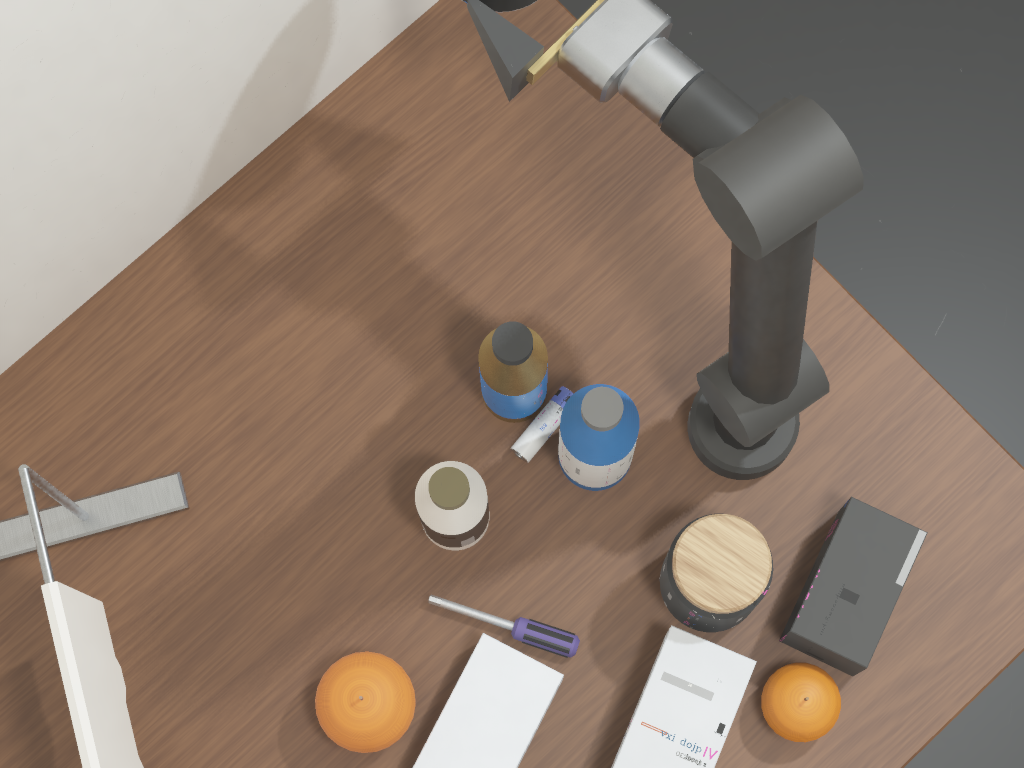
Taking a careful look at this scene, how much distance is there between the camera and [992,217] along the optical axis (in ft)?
7.64

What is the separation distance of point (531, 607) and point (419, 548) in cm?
10.0

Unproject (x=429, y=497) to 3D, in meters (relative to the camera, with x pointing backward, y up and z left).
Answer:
(-1.509, -0.084, 0.061)

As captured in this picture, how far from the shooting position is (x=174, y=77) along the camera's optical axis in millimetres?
1454

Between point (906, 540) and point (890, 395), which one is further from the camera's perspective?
point (890, 395)

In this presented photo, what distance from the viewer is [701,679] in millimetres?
1521

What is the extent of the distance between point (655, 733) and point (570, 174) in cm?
46.6

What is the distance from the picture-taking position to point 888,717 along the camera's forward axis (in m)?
1.58

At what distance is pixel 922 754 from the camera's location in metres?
2.19

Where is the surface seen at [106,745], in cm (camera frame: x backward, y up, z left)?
(-140.3, -24.8, 27.8)

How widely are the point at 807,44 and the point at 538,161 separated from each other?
792 millimetres

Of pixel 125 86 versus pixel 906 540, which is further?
pixel 906 540

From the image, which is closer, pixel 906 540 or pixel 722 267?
pixel 906 540

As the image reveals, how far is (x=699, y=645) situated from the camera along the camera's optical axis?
1.53 meters

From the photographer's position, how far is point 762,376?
139.4 cm

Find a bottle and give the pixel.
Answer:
(597,436)

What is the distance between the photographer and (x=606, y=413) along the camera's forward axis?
145.8 cm

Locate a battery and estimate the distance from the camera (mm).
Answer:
[541, 426], 1616 mm

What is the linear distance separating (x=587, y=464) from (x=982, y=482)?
0.33m
